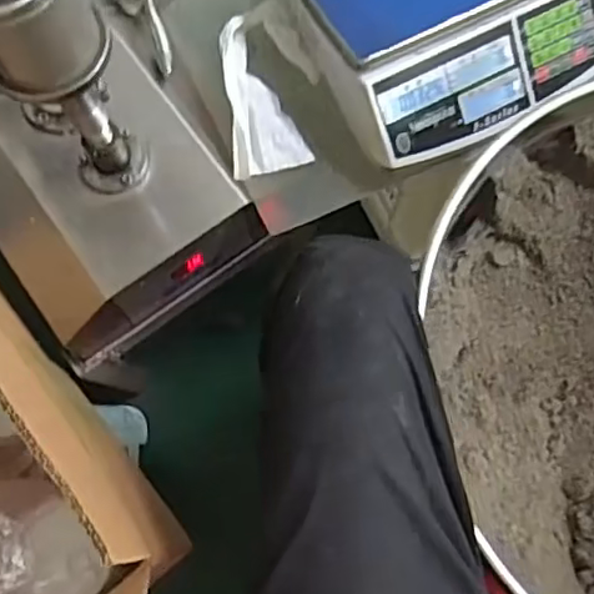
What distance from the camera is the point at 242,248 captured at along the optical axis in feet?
2.77

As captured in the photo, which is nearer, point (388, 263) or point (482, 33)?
point (388, 263)

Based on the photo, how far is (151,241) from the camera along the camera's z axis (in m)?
0.88

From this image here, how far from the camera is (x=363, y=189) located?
0.78 metres

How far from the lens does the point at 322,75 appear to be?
0.79m

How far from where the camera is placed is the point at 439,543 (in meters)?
0.49

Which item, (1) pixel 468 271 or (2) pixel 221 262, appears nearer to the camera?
(1) pixel 468 271

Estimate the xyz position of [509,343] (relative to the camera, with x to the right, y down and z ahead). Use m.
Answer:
(0.218, 0.048, 0.757)

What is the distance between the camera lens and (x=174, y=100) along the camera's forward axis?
824 millimetres

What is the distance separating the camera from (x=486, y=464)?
2.512 feet

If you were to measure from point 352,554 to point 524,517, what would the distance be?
0.34 m

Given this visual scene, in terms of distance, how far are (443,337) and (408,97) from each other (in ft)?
0.77

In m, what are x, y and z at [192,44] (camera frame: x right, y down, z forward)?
(-0.120, -0.292, 0.845)

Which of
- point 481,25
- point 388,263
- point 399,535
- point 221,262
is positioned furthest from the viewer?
point 221,262

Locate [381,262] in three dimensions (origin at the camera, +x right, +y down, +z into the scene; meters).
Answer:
(0.061, -0.025, 0.533)

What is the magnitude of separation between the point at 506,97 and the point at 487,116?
0.087 feet

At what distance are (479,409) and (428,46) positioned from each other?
1.208ft

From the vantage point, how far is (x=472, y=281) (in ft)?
2.40

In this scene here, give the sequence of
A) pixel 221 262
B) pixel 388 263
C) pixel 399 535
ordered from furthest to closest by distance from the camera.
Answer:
pixel 221 262 > pixel 388 263 > pixel 399 535

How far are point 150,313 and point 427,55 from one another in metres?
0.40

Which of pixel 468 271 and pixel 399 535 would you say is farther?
pixel 468 271

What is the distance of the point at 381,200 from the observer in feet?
3.46

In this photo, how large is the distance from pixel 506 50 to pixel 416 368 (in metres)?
0.38
